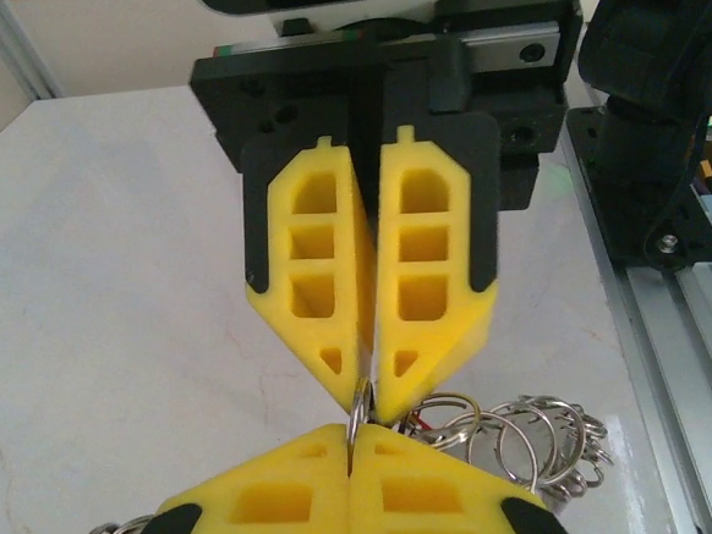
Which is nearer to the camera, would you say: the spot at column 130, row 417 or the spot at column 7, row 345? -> The spot at column 130, row 417
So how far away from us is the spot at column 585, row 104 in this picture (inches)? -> 19.8 in
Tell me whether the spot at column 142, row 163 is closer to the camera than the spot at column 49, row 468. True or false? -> False
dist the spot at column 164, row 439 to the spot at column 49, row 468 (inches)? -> 3.0 in
